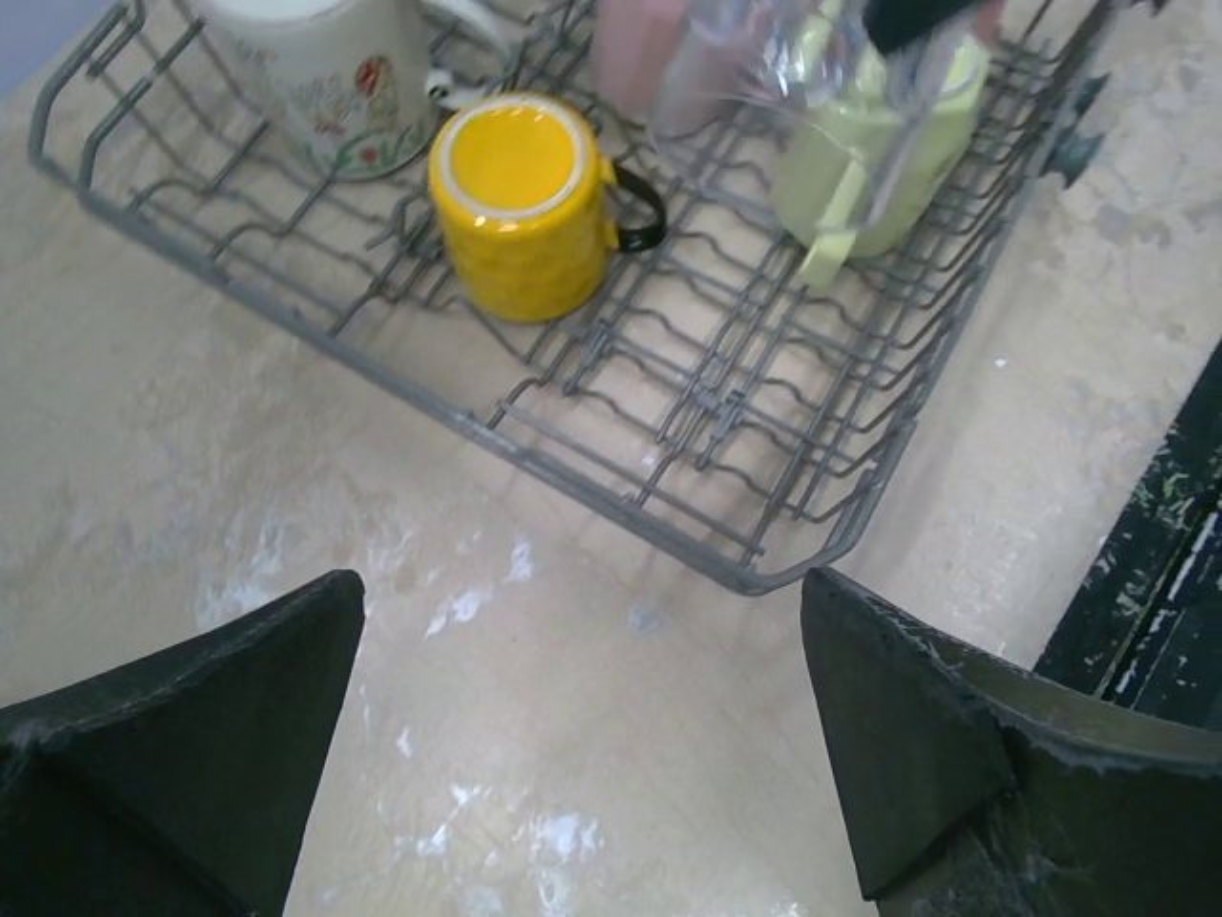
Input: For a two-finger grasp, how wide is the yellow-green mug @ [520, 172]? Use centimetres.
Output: 9.4 centimetres
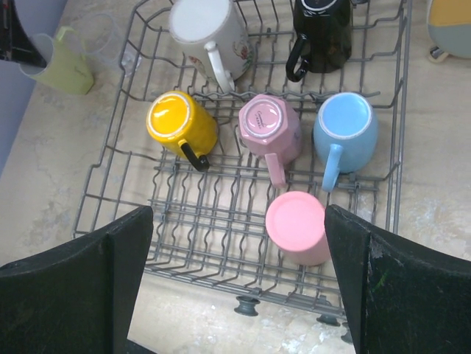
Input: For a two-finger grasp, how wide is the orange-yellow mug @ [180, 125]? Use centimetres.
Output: 7.9 centimetres
